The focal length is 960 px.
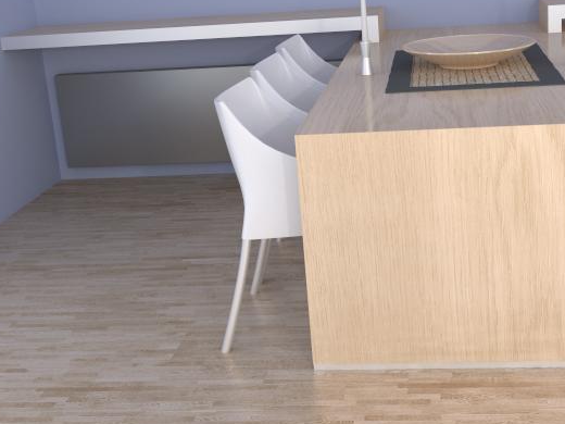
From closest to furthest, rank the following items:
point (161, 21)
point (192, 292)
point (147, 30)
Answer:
point (192, 292) → point (147, 30) → point (161, 21)

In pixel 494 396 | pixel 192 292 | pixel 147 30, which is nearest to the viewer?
pixel 494 396

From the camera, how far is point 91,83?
5098 millimetres

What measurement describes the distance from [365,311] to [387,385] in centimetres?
22

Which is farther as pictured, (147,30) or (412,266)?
(147,30)

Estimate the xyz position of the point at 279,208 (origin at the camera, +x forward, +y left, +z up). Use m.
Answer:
(2.91, 0.01, 0.01)

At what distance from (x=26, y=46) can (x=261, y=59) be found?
116cm

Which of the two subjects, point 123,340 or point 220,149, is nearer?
point 123,340

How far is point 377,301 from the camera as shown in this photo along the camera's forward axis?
2781mm

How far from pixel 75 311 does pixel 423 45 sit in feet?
5.40

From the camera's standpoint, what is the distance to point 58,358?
3.13 metres

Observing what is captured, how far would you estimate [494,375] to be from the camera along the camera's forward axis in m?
2.74

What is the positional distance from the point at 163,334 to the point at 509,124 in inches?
53.6

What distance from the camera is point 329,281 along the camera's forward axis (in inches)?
110

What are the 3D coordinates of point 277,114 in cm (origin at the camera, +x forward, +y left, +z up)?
(328, 2, 33)

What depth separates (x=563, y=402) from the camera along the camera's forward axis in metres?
2.56

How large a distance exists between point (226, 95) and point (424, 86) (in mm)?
666

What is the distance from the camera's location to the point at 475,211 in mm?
2655

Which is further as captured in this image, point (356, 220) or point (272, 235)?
point (272, 235)

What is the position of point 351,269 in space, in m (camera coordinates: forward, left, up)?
(2.76, -0.20, -0.16)

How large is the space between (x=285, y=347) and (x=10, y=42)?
2452 mm

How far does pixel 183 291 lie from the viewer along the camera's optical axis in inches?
141

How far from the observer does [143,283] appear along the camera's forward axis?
3711 millimetres
